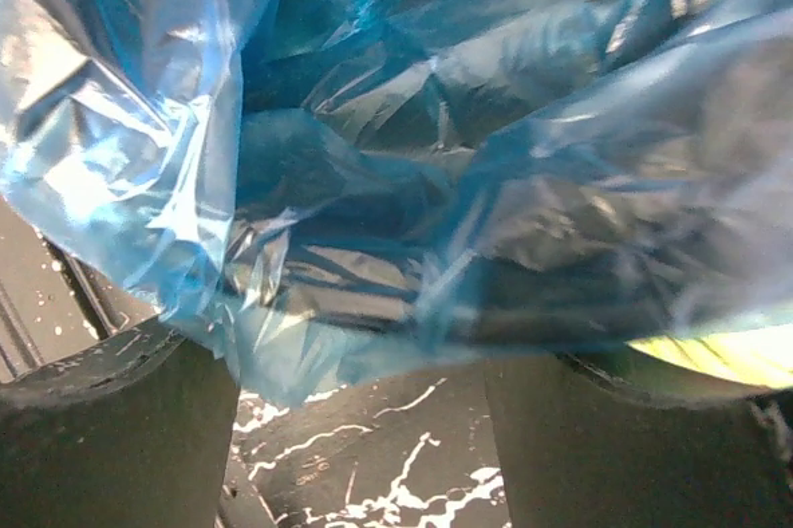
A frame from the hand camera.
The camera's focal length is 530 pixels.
From fingertips to the bagged bin at <91, 35>, what's the distance? The gap between the jaw tips and the bagged bin at <91, 35> is about 0.092 m.
